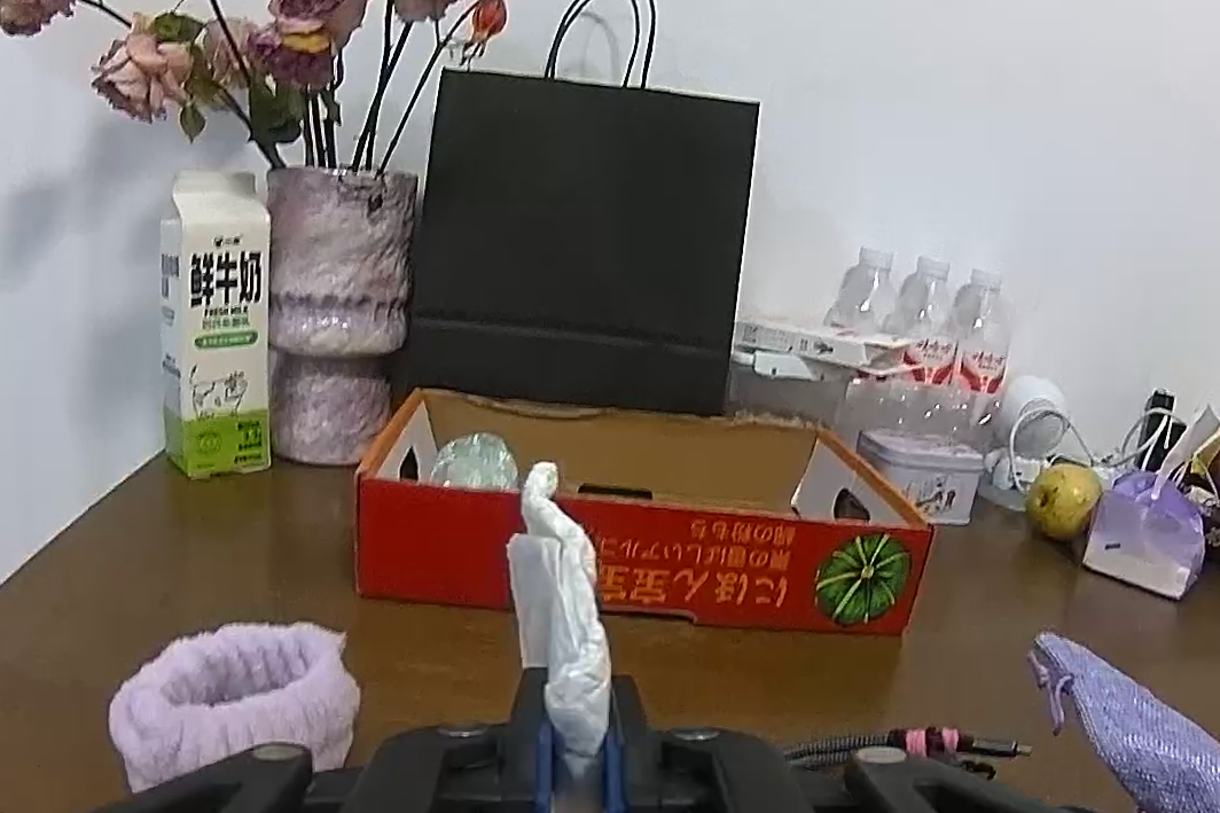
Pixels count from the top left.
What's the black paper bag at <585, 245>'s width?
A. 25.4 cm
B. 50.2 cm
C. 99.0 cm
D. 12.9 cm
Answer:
A. 25.4 cm
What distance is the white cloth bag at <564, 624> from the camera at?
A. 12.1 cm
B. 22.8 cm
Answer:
A. 12.1 cm
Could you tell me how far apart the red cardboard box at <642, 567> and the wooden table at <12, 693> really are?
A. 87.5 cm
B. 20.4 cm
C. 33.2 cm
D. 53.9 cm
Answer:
C. 33.2 cm
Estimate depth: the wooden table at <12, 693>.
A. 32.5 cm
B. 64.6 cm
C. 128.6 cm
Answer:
A. 32.5 cm
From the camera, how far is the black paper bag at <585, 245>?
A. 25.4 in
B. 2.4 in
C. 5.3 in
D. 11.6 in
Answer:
A. 25.4 in
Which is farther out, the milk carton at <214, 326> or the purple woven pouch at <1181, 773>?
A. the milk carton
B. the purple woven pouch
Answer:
A. the milk carton
